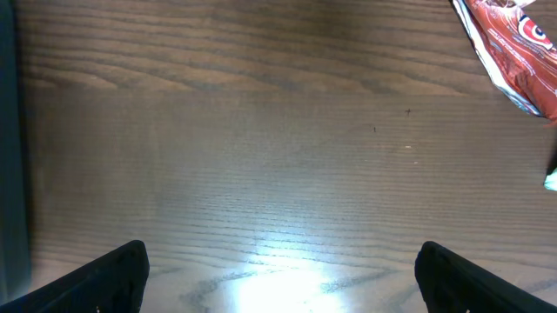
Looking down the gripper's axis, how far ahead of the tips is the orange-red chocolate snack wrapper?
22.1 centimeters
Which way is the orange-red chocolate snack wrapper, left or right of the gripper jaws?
right
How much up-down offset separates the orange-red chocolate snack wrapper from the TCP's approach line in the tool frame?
4.9 centimeters up
